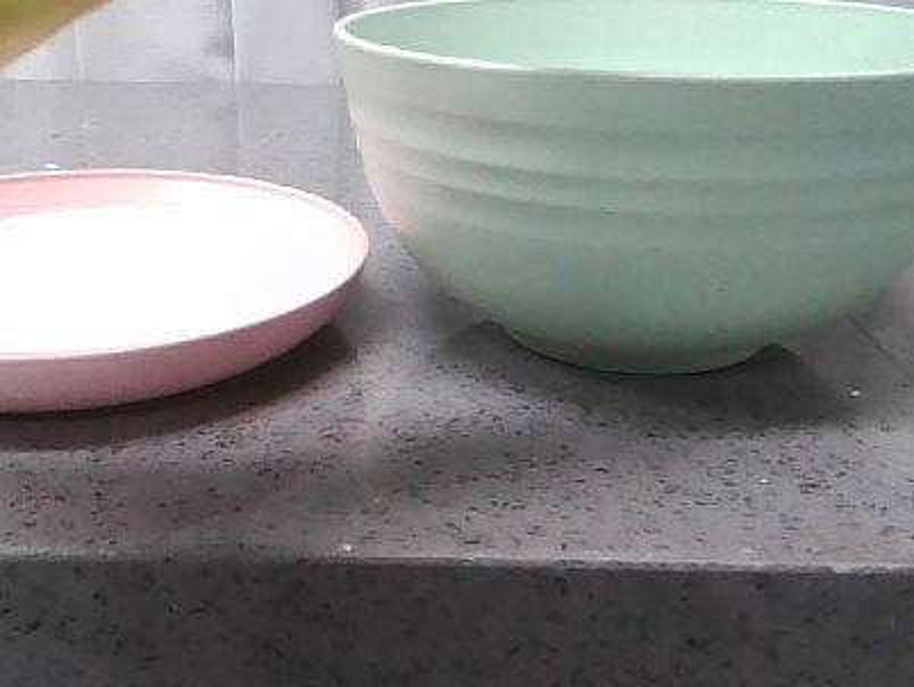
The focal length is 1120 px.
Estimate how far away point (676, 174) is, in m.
0.263
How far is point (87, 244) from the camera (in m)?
0.448
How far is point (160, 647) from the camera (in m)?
0.262
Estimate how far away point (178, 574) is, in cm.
25.3
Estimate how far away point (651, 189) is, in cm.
26.7
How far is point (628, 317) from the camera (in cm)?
29.4
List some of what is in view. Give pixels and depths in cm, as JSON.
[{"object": "green ribbed bowl", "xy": [619, 180], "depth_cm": 26.7}]
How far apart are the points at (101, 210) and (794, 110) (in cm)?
28.9
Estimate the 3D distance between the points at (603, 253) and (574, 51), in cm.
18.4
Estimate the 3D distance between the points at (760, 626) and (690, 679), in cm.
2.1
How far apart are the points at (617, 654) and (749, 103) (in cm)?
13.0
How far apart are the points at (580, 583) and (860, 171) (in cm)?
12.0
